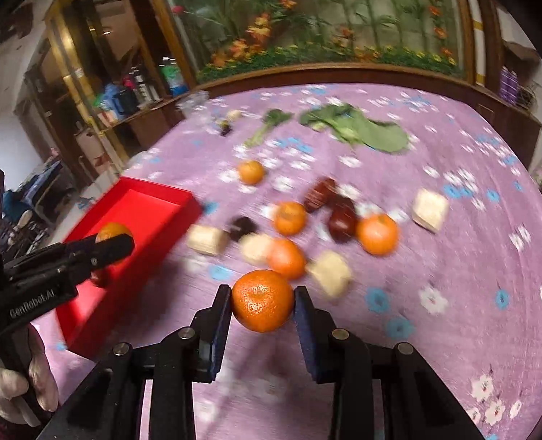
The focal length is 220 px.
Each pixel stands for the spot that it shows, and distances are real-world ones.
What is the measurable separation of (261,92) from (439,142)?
0.524 meters

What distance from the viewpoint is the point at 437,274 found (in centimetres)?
15.0

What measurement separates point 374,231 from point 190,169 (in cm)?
30.8

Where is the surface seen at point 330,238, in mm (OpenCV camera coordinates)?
(55, 16, 202)

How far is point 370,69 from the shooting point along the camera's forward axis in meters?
0.904

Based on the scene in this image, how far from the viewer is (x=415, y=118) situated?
0.351 m

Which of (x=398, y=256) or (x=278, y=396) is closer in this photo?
(x=278, y=396)

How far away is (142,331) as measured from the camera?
0.167 meters

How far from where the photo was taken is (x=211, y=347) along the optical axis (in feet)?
0.217

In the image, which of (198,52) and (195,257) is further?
(198,52)

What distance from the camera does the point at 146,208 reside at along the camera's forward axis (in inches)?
12.15

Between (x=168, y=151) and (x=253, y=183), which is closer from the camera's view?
(x=253, y=183)

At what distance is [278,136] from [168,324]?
32.9cm

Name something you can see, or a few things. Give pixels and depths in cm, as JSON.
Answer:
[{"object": "tray", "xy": [148, 208], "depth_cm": 30.5}, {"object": "flowered purple cloth", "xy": [444, 273], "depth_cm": 14.8}]

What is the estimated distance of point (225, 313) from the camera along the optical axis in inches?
3.61

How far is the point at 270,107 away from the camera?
490 mm

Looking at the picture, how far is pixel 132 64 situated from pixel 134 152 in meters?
0.934

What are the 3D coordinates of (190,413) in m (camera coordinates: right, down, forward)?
(-0.021, 0.051, 0.039)
